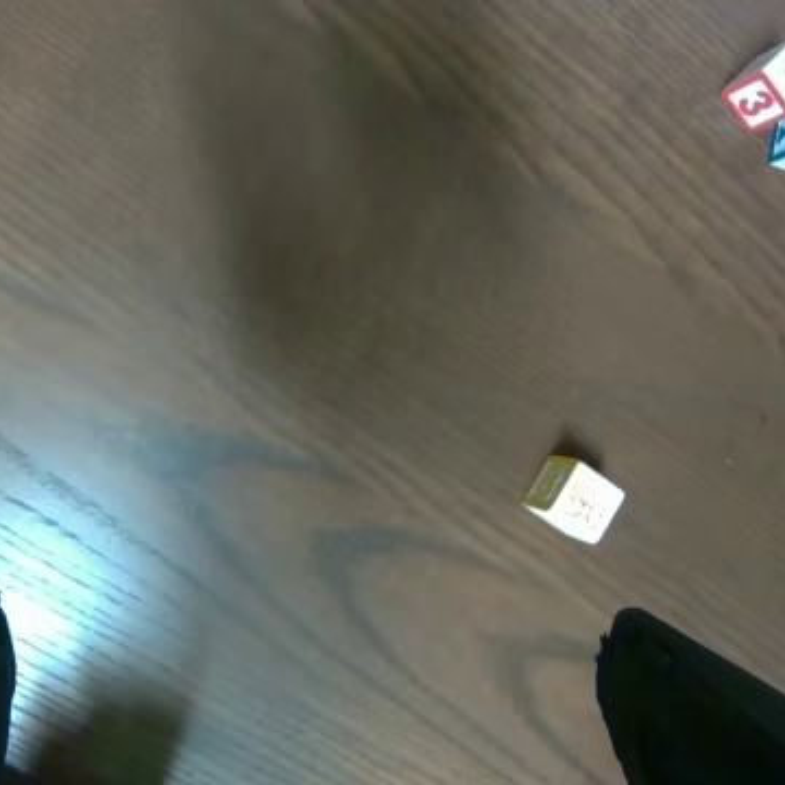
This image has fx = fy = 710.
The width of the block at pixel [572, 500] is 3.7 cm.
